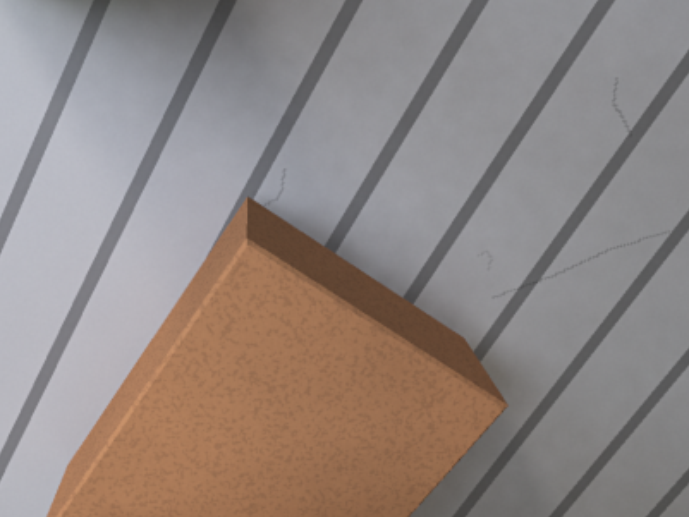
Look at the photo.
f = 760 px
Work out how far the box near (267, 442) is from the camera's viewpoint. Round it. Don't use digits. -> Fifteen centimetres.
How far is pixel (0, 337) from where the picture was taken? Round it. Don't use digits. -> Seventeen centimetres.
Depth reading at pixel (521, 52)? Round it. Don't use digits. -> Seventeen centimetres.
